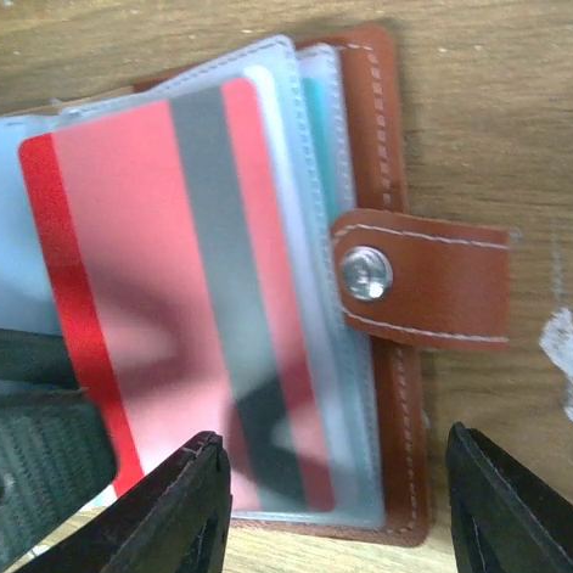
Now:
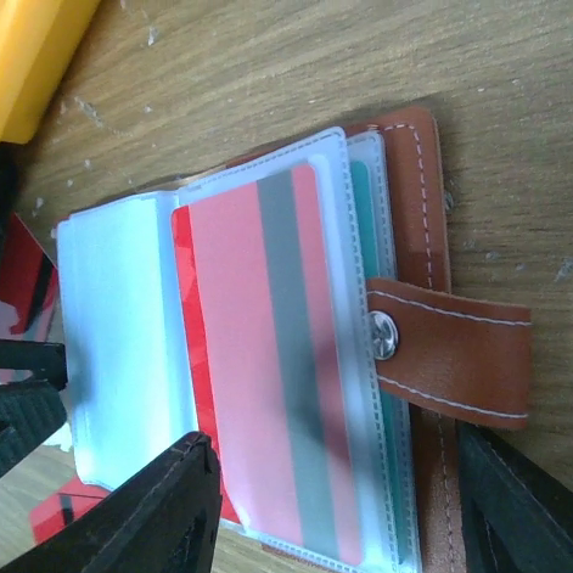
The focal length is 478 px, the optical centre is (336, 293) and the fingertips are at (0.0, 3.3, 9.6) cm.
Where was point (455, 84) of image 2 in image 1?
[416, 39]
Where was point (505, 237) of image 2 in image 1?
[456, 205]
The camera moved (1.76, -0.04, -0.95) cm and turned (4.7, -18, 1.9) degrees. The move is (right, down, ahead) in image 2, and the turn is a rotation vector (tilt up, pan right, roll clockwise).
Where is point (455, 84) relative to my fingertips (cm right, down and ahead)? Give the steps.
Same point in image 1: (416, 39)
Lens distortion: small
Without the rotation = (416, 39) rotated by (-4.7, 18, -1.9) degrees = (569, 59)
Parallax in x = 569 - 455 = 114 px
Pixels from centre = 569 - 336 = 233 px
Depth = (focal length · move right - pixels from centre · move ahead) / parallax = (478 · 1.76 - 233 · (-0.95)) / 114 = (841.28 - (-221.35)) / 114 = 1062.63 / 114 = 9.3 cm
Right of the camera = (x - centre x) · depth / focal length = (455 - 336) · 9.3 / 478 = 2.3 cm
Down from the camera = (y - centre y) · depth / focal length = (84 - 293) · 9.3 / 478 = -4.1 cm
Offset = (right, down, depth) - fingertips = (2.3, -4.1, 9.3) - (0.0, 3.3, 9.6) = (2.3, -7.4, -0.3) cm
Would the fingertips close on that exact spot? no
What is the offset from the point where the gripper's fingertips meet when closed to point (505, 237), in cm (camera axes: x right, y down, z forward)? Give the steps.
Same point in image 1: (456, 205)
Lens distortion: small
Without the rotation = (456, 205) rotated by (-4.7, 18, -1.9) degrees = (630, 229)
Parallax in x = 630 - 505 = 125 px
Pixels from centre = 630 - 336 = 294 px
Depth = (focal length · move right - pixels from centre · move ahead) / parallax = (478 · 1.76 - 294 · (-0.95)) / 125 = (841.28 - (-279.3)) / 125 = 1120.58 / 125 = 9.0 cm
Right of the camera = (x - centre x) · depth / focal length = (505 - 336) · 9.0 / 478 = 3.2 cm
Down from the camera = (y - centre y) · depth / focal length = (237 - 293) · 9.0 / 478 = -1.1 cm
Offset = (right, down, depth) - fingertips = (3.2, -1.1, 9.0) - (0.0, 3.3, 9.6) = (3.2, -4.4, -0.6) cm
Would the fingertips close on that exact spot? no
